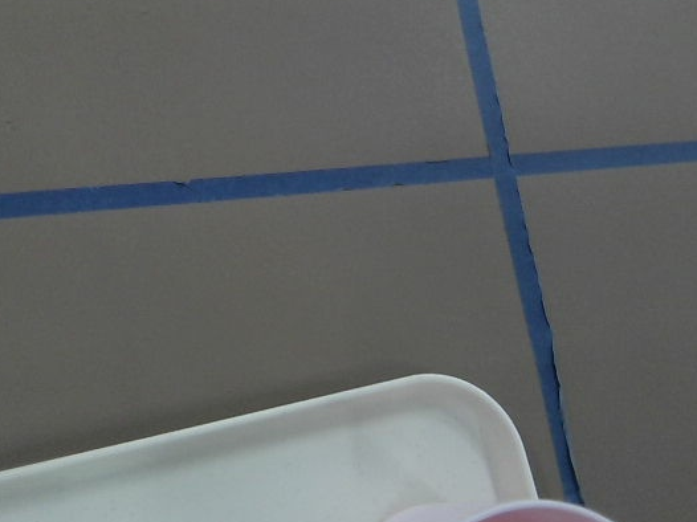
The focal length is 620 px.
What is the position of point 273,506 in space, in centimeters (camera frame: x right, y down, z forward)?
(-2.6, 8.6, 21.3)

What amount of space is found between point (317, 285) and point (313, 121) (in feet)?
0.229

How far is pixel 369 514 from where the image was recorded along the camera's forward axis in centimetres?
21.8

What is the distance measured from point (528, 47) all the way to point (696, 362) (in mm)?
156

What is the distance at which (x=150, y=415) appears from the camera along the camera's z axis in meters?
0.214

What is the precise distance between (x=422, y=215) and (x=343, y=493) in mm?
113

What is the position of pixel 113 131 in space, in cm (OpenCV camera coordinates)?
(-9.2, -5.0, 24.0)

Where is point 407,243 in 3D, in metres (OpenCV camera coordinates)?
(0.024, -0.007, 0.250)

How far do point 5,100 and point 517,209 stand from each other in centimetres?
20.9

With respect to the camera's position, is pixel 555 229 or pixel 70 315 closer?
pixel 70 315

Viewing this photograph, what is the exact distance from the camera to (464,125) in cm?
26.9

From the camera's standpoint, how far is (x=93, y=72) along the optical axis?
0.244 m

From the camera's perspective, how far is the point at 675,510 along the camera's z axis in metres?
0.241

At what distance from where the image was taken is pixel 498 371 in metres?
0.243

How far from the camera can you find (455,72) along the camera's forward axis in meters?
0.275

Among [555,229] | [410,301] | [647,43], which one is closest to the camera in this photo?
[410,301]

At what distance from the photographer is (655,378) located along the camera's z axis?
0.255 metres

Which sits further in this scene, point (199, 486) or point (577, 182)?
point (577, 182)

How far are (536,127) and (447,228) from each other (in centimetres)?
6.5

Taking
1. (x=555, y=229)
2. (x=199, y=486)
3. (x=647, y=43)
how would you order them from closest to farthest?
(x=199, y=486) < (x=555, y=229) < (x=647, y=43)

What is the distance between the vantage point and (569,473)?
23.8 centimetres

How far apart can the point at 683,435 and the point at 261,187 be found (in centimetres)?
19.7
